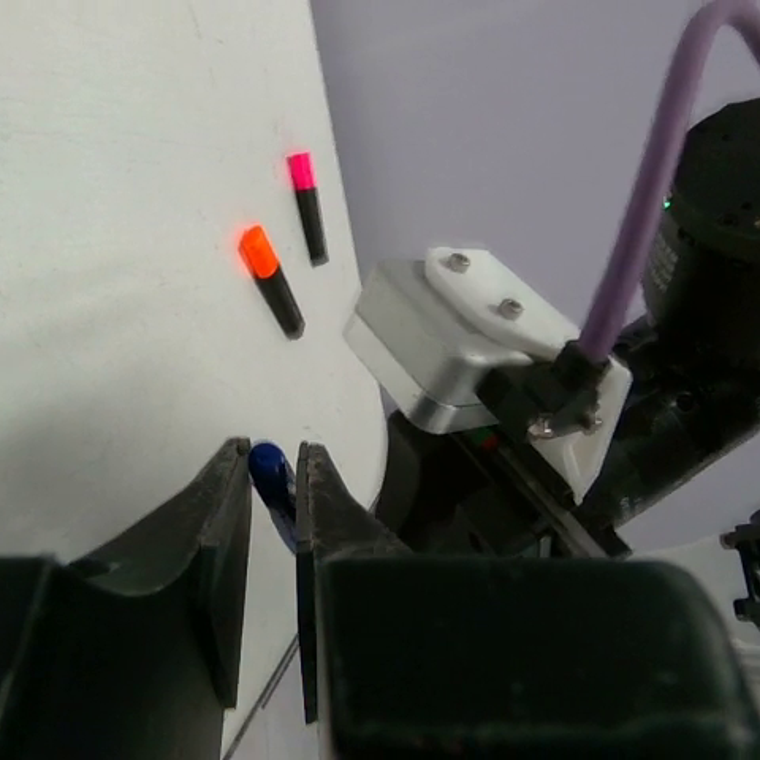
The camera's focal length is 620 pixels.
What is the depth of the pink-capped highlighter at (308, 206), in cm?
58.1
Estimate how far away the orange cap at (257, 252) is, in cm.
48.4
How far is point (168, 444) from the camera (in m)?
0.38
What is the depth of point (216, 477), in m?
0.12
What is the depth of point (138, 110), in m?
0.37
